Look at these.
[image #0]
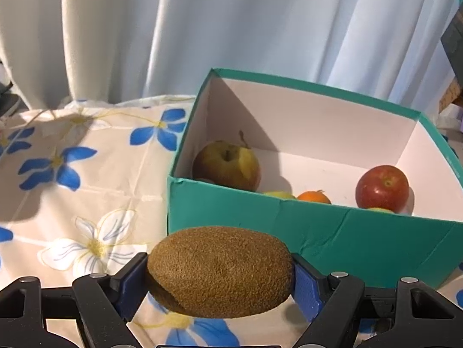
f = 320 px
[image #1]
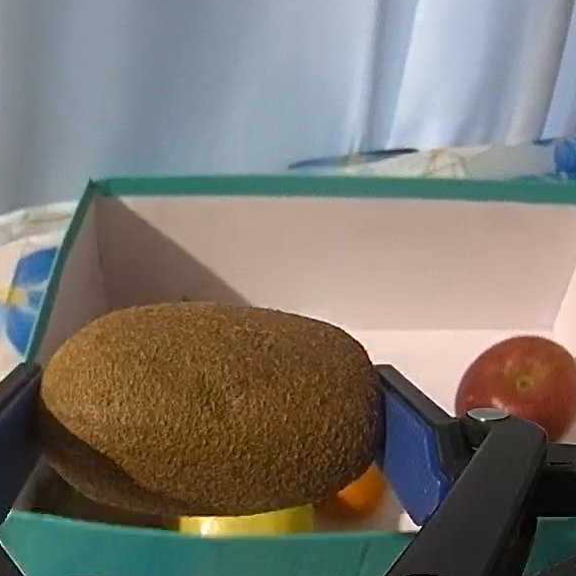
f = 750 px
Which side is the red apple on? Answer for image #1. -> Right
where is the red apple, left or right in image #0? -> Right
